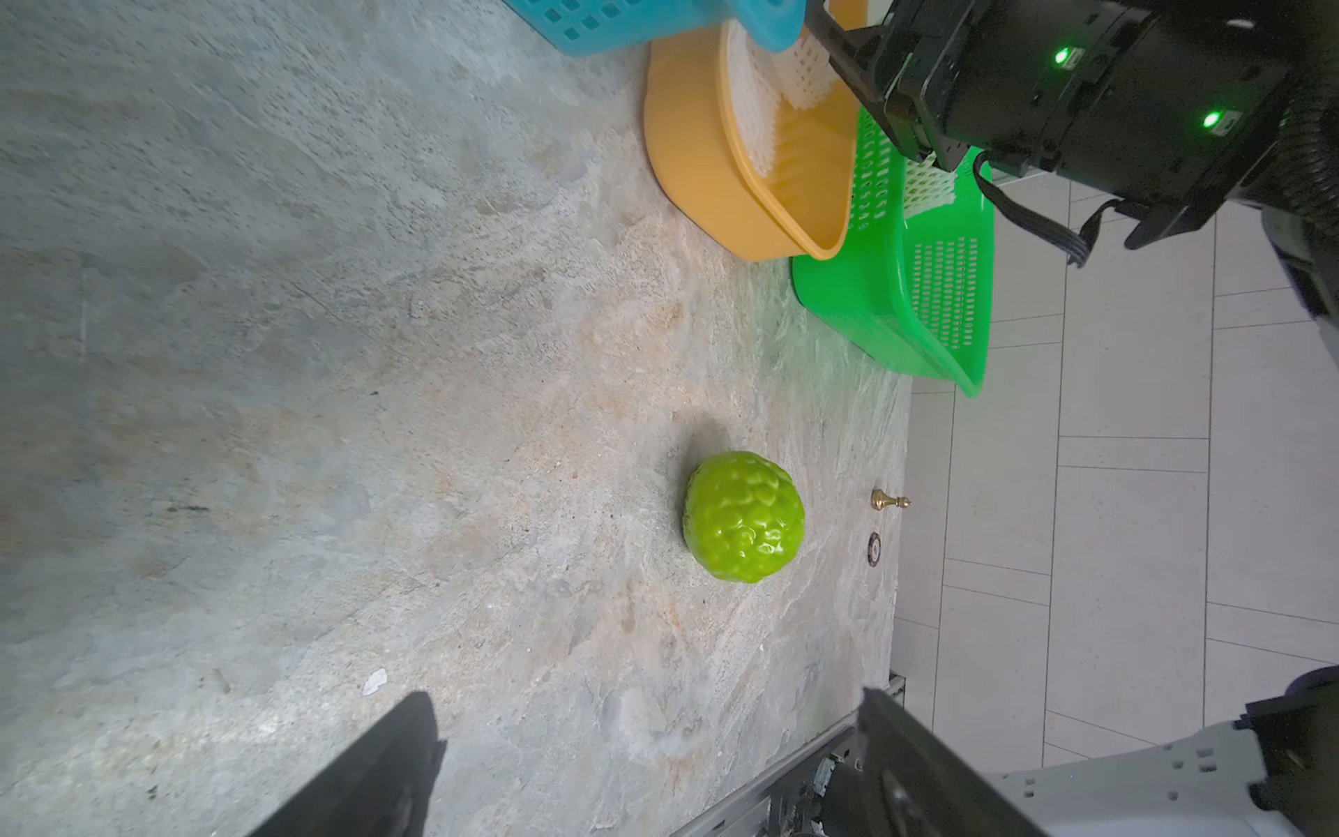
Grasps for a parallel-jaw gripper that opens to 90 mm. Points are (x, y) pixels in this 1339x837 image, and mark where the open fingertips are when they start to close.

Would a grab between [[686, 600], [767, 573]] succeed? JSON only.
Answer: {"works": false, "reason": "slips"}

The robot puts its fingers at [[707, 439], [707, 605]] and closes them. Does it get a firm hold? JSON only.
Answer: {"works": false, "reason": "slips"}

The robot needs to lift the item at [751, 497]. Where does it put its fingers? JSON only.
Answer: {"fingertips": [[741, 594], [747, 440]]}

